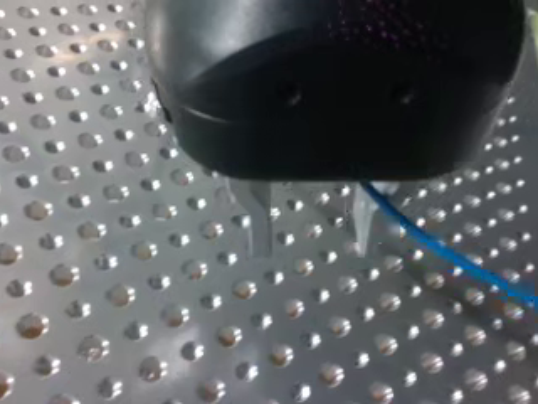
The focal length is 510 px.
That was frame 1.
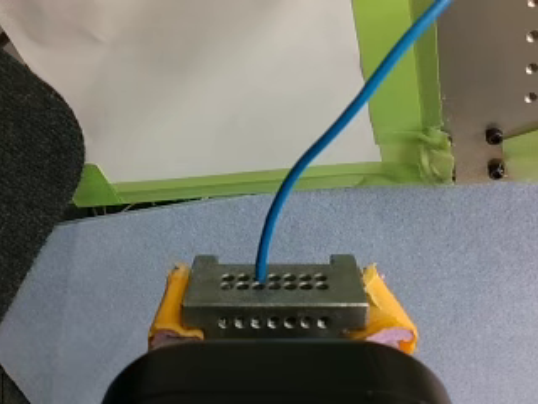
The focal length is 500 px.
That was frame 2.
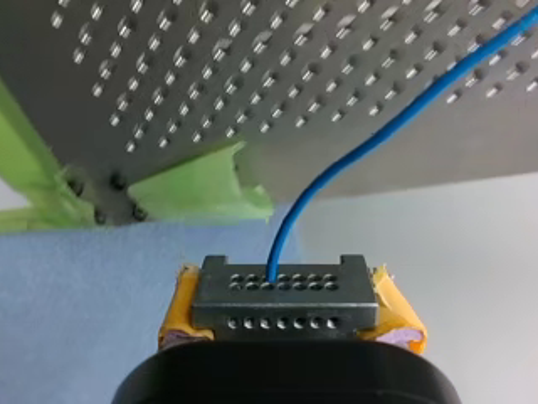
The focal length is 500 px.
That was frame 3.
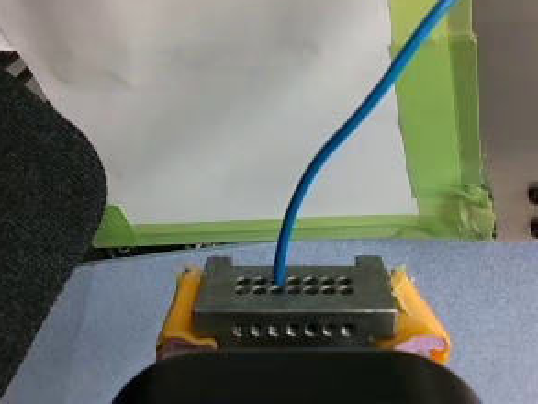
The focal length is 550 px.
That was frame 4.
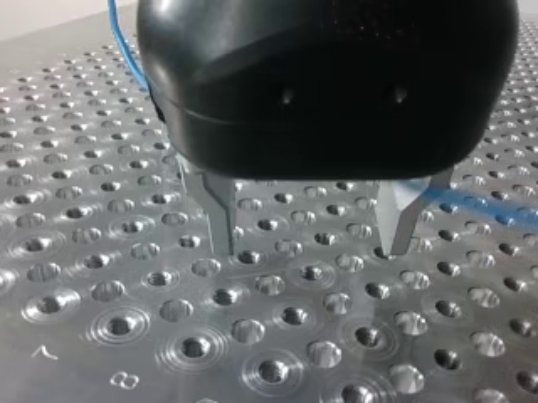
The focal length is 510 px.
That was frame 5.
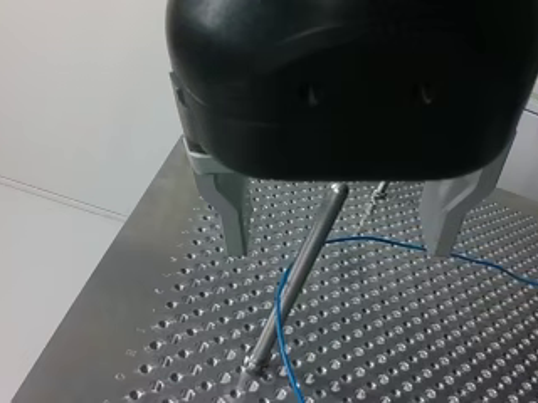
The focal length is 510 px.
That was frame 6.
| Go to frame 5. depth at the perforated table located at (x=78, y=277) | 142 mm |
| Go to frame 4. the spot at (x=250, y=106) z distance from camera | 354 mm |
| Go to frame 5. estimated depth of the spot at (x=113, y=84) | 280 mm |
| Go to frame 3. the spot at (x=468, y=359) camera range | 635 mm |
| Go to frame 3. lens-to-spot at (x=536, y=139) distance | 287 mm |
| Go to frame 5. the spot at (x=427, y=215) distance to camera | 190 mm |
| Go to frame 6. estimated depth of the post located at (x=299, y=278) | 311 mm |
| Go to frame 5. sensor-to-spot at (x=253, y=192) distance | 193 mm |
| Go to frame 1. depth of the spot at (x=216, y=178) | 222 mm |
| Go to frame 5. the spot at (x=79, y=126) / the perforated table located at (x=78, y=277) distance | 109 mm |
